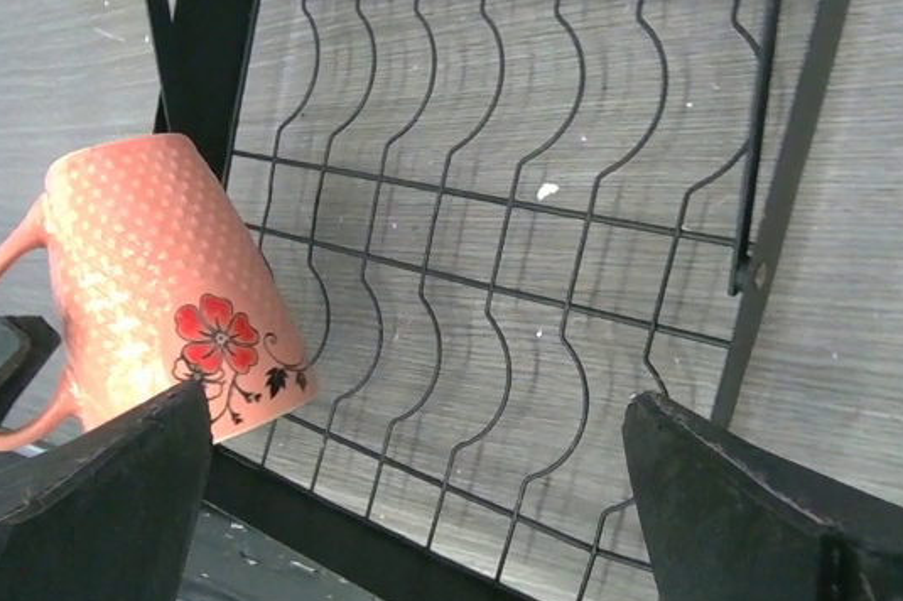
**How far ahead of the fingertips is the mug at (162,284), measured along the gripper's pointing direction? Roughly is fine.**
approx. 8 cm

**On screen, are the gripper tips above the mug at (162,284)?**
no

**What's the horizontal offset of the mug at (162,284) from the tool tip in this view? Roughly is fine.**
left: 8 cm

